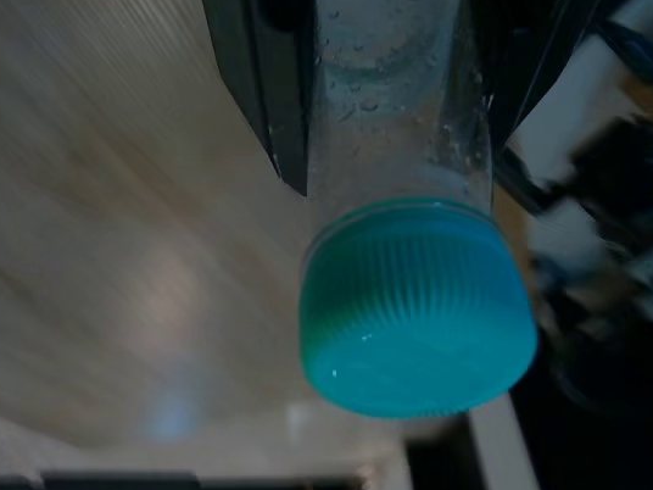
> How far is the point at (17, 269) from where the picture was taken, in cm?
40.9 cm or so.
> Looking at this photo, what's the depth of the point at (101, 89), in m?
0.283 m.
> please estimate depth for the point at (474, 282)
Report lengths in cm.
Roughly 6.5 cm from the viewpoint.
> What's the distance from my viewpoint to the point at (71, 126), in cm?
About 30.1 cm.
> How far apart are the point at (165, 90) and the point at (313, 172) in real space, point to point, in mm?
roughly 238 mm
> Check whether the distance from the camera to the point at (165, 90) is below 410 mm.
yes
